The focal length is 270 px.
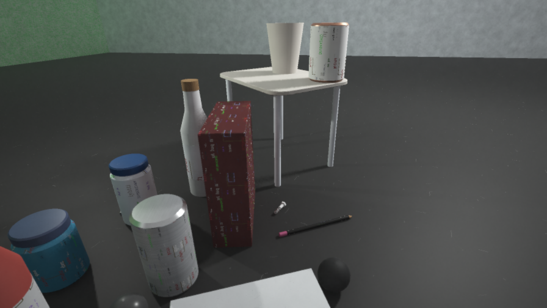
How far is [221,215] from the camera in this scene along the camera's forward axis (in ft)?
1.351

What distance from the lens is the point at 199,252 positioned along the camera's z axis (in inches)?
16.95

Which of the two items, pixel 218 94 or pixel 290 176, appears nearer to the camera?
pixel 290 176

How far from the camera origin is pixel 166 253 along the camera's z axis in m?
0.327

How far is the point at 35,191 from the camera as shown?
0.594 m

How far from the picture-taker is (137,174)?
45.0 cm

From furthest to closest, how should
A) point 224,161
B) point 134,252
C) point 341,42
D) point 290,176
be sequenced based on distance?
point 290,176 > point 341,42 > point 134,252 > point 224,161

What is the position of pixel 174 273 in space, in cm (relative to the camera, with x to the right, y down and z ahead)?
(-12.4, 14.9, 34.3)

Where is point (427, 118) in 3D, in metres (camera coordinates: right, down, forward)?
(0.558, -0.128, 0.999)

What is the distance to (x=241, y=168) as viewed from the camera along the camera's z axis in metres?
0.379

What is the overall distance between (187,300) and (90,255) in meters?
0.233

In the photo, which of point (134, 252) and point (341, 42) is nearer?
point (134, 252)

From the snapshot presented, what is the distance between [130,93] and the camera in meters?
1.415

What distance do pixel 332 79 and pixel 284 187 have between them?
246mm

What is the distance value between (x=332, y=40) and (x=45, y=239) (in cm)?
53.8

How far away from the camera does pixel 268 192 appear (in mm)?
581

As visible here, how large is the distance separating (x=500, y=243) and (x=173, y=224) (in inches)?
19.63

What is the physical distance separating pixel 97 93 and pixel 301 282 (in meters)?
1.526

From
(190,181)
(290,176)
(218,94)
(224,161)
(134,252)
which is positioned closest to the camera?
(224,161)

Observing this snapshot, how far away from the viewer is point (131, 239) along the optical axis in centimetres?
45.8

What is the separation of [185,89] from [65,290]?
1.131 ft

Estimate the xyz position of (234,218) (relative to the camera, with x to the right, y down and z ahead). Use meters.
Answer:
(-0.058, 0.097, 0.415)

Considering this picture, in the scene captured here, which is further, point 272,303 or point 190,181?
point 190,181
